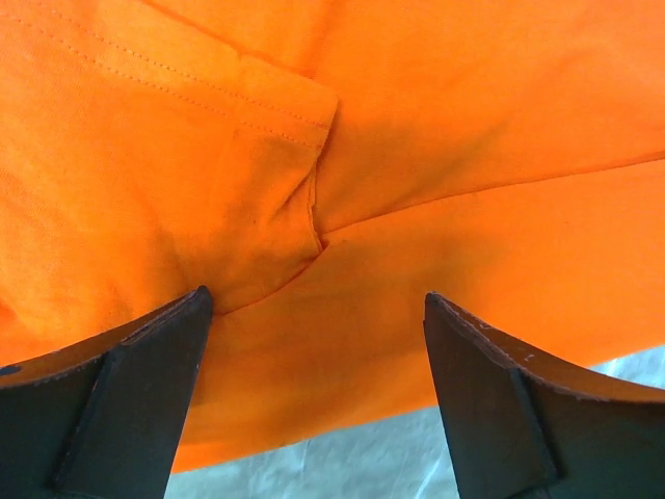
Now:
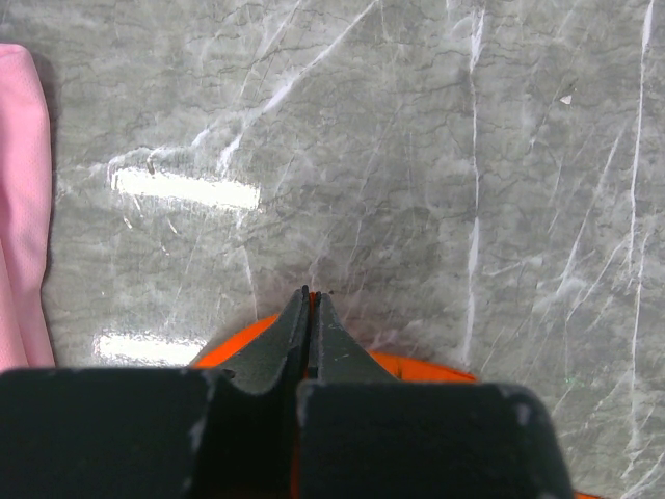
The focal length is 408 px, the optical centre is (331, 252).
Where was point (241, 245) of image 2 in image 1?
out of view
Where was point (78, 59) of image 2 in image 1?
out of view
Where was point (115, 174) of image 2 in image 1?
out of view
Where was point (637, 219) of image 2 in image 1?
out of view
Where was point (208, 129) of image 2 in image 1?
out of view
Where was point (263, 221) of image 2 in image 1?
out of view
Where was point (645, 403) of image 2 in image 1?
out of view
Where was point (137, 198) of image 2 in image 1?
out of view
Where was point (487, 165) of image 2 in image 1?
out of view
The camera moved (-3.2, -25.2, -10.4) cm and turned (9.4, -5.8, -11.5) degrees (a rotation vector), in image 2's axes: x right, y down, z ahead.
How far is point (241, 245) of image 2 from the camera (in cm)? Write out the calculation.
Same point in image 1: out of view, so can't triangulate
Estimated depth ≈ 21.5 cm
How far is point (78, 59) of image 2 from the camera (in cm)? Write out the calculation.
Same point in image 1: out of view, so can't triangulate
Estimated depth ≈ 19.5 cm
